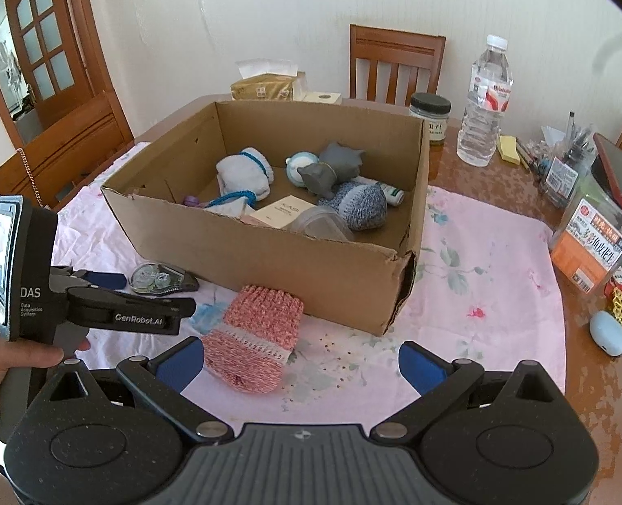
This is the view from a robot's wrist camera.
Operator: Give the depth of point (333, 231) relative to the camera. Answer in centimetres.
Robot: It's about 26.8cm away.
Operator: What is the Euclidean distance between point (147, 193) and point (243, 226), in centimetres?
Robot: They're about 19.0cm apart.
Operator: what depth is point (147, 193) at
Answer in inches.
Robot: About 12.1in.
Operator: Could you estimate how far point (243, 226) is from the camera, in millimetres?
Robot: About 194mm.
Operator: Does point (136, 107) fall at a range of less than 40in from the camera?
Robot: No
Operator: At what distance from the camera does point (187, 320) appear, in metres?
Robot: Depth: 0.262m.
